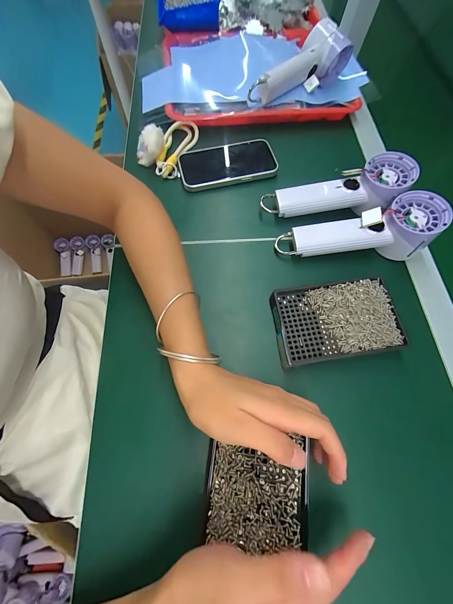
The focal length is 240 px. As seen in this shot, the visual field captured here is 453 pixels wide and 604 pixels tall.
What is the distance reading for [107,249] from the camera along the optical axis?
1044mm

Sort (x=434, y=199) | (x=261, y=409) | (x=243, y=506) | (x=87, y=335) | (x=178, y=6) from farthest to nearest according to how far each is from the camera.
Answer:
1. (x=178, y=6)
2. (x=87, y=335)
3. (x=434, y=199)
4. (x=243, y=506)
5. (x=261, y=409)

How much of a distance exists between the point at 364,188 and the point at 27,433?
0.52m

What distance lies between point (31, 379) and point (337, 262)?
1.394 ft

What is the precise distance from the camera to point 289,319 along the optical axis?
0.29m

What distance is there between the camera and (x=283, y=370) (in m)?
0.28

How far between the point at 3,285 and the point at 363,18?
2.408 ft

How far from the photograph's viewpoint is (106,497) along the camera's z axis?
9.75 inches

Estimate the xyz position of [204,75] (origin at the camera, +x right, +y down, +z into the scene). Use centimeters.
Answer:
(-4.1, -42.6, 45.8)

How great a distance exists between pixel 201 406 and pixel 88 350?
0.24 metres

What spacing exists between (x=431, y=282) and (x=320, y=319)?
0.17 metres

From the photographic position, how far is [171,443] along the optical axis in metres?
0.29

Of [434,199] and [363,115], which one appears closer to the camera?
[434,199]

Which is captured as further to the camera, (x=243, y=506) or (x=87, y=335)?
(x=87, y=335)

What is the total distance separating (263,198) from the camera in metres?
0.34

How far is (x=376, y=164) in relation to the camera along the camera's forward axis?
324 mm

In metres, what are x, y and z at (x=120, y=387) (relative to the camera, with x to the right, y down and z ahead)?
(-0.124, 0.101, 0.287)

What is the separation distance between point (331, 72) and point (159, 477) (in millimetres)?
639

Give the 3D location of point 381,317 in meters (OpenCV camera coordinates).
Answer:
(0.177, 0.017, 0.279)

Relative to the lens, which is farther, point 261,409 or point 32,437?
point 32,437

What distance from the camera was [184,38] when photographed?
429 millimetres

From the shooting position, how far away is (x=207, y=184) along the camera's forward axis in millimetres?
357

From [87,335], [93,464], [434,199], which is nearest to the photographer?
[93,464]
